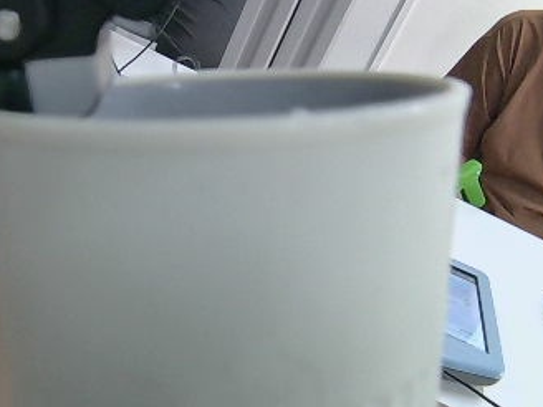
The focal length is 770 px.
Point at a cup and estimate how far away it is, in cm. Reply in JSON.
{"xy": [221, 244], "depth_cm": 11.7}
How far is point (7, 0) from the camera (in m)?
0.120
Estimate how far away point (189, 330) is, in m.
0.122
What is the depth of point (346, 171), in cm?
11.7
